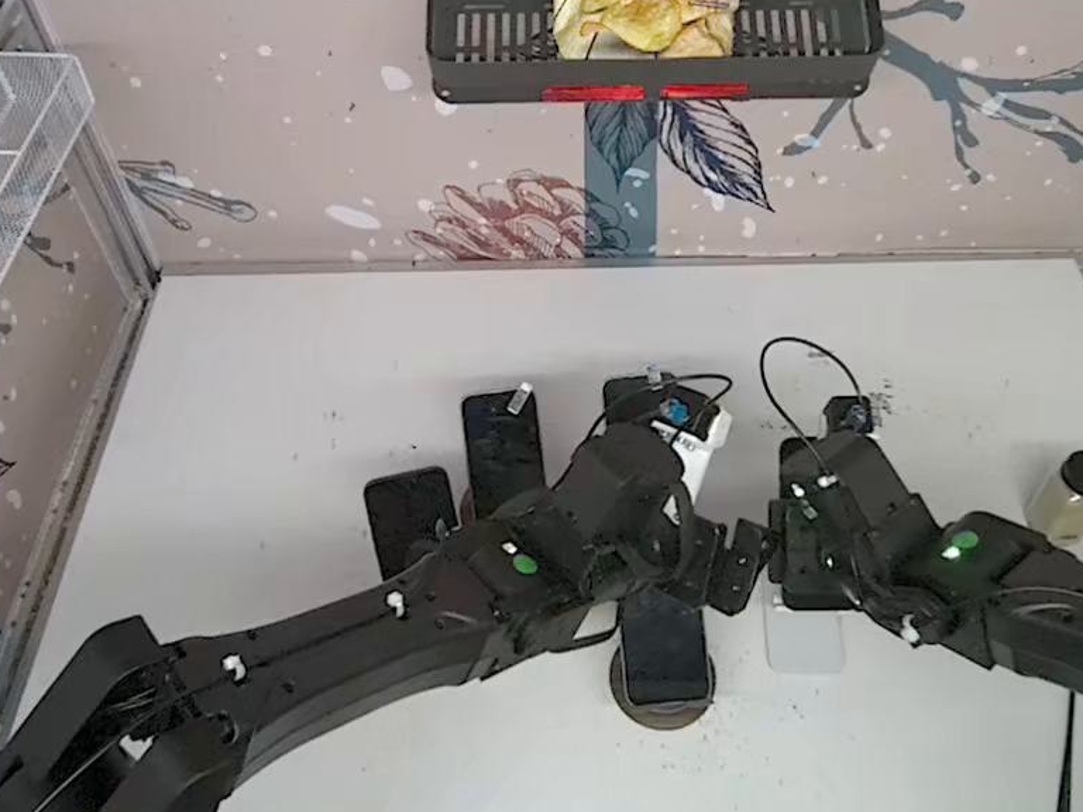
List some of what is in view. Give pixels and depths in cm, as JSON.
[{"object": "round wooden phone stand", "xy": [664, 716], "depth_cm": 87.6}]
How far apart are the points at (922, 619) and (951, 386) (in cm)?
57.3
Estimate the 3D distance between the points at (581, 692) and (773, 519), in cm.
24.9
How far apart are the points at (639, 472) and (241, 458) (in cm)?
58.5
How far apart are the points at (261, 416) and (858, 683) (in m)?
0.657
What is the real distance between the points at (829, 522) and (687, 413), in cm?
12.3
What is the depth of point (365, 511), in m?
0.848
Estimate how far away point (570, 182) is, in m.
1.201
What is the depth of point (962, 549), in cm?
60.9
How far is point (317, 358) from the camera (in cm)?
115.7
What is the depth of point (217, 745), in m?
0.440
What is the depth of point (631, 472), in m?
0.622
